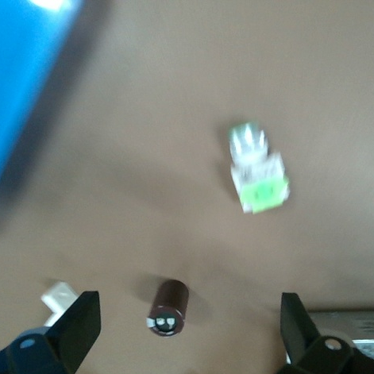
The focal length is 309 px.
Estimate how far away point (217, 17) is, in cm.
22.3
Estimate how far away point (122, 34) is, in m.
0.228
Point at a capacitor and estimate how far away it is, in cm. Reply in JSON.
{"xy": [168, 306], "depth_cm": 24.2}
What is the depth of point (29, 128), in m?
0.248
